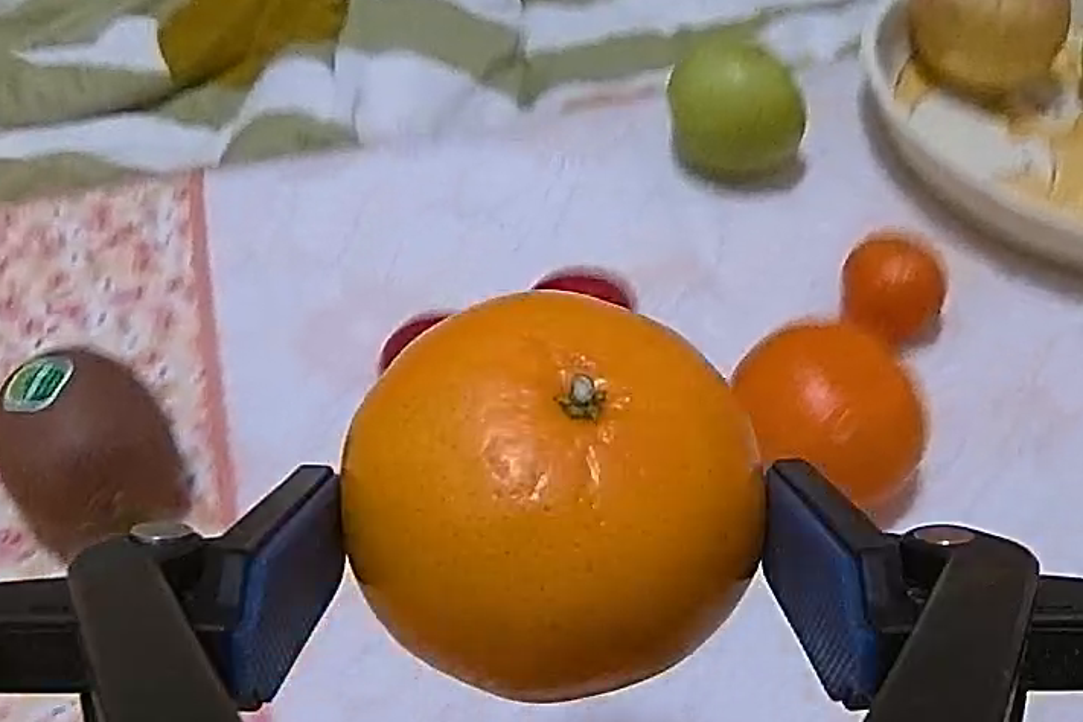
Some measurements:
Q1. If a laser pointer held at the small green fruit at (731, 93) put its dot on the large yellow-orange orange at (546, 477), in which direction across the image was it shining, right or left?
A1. Left.

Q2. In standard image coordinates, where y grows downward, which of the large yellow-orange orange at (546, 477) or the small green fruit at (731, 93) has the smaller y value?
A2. The small green fruit.

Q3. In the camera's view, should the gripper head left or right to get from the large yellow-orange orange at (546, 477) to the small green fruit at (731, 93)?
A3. Right.

